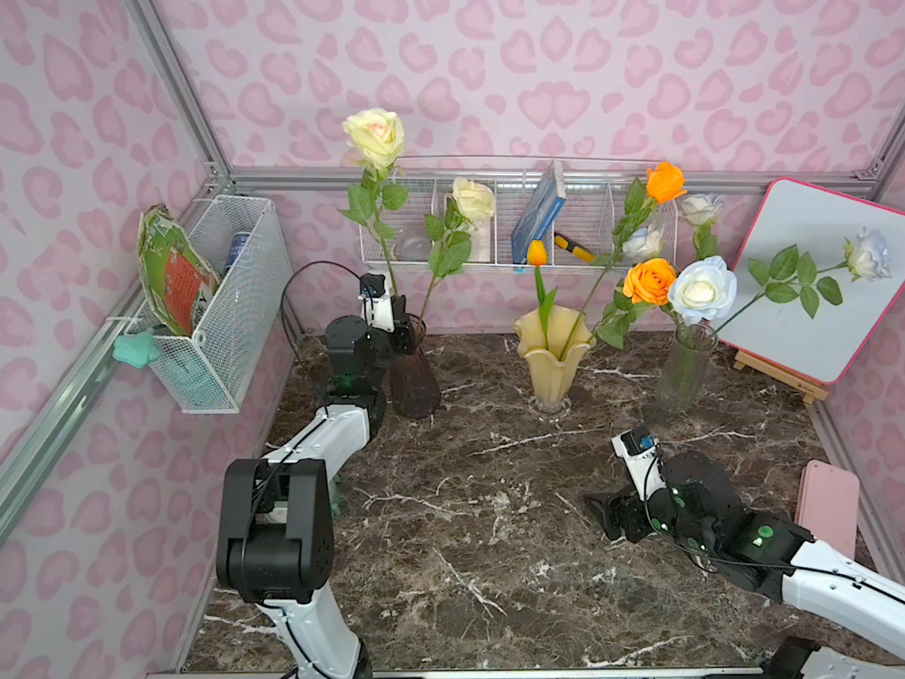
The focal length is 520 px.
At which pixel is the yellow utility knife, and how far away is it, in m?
(565, 242), 0.999 m
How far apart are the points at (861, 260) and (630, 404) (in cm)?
48.9
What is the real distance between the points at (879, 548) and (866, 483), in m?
0.148
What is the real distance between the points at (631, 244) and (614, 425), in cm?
39.0
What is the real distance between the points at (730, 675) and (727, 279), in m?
0.574
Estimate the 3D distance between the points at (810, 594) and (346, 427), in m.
0.540
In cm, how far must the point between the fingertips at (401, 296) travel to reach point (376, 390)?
22.0
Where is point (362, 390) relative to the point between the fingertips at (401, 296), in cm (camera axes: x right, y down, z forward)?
-2.1, 15.8, -15.1
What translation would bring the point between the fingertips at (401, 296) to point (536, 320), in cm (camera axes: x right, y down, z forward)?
23.6, 3.6, 5.3
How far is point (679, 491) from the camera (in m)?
0.595
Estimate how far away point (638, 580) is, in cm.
86.8
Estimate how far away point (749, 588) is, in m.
0.562
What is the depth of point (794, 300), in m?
0.866
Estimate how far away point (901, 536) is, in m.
0.953
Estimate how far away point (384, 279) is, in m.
0.784
